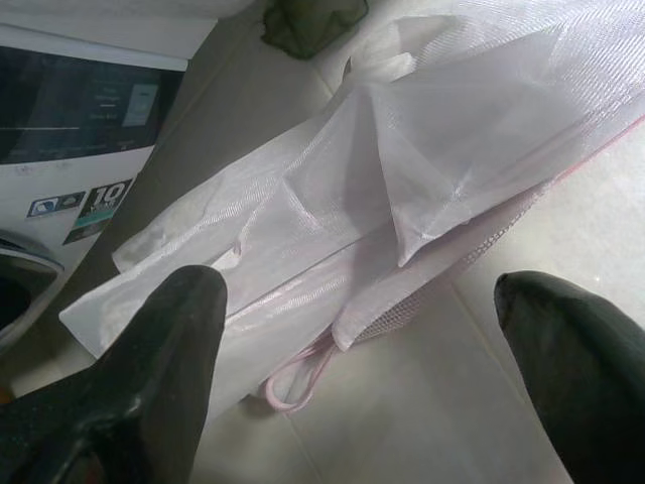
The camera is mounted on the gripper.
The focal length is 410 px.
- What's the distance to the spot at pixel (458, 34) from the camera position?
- 31.8 cm.
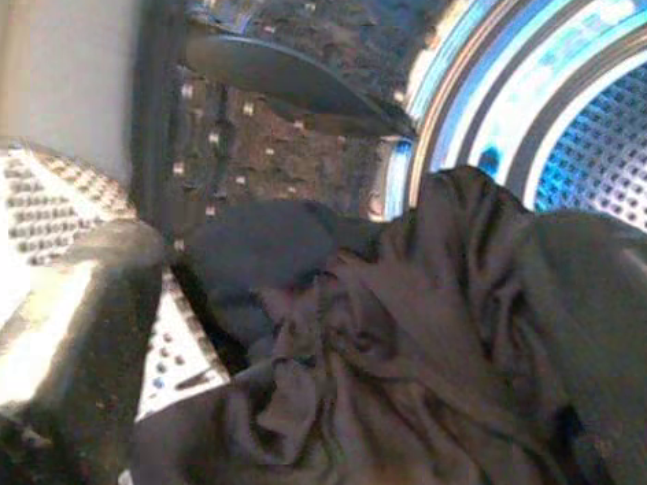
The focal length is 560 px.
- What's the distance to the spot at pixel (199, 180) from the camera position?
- 41.1 cm.
